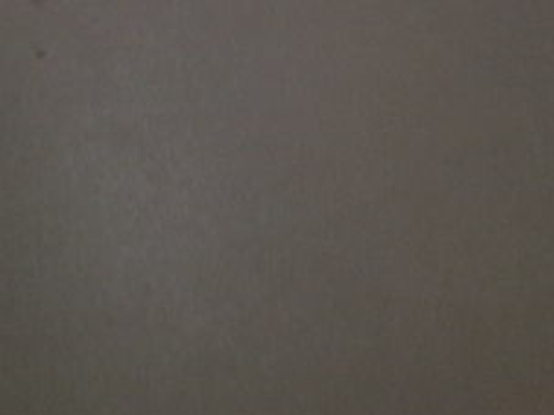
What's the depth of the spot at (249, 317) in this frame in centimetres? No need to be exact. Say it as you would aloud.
twenty centimetres
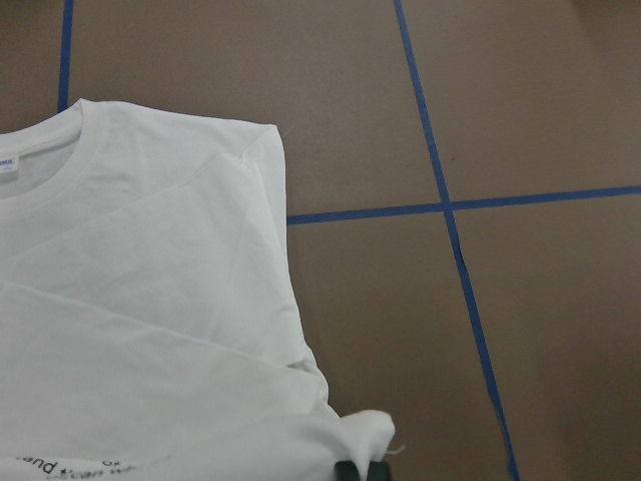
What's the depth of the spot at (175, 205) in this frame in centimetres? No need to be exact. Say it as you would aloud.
forty-six centimetres
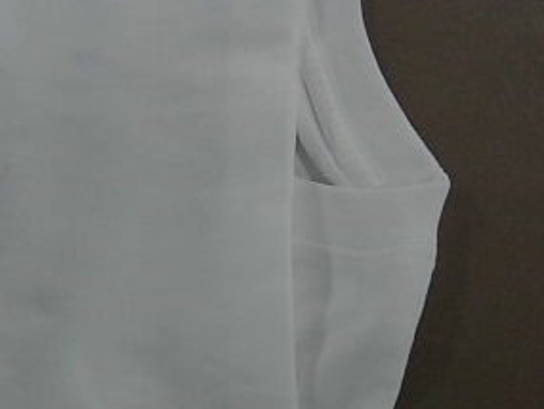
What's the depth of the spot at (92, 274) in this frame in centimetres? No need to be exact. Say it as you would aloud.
twenty-nine centimetres
